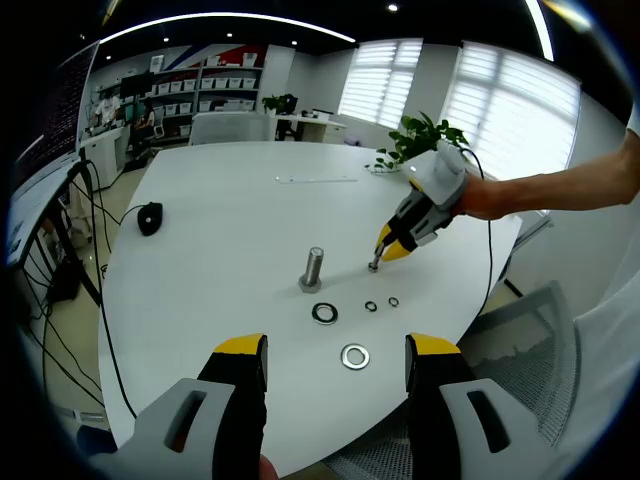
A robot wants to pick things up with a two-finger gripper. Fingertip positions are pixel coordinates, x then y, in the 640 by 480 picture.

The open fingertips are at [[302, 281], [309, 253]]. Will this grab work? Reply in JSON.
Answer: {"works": true}

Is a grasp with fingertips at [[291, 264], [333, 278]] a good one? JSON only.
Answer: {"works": true}

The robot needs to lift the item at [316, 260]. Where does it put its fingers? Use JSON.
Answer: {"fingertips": [[299, 269], [327, 267]]}

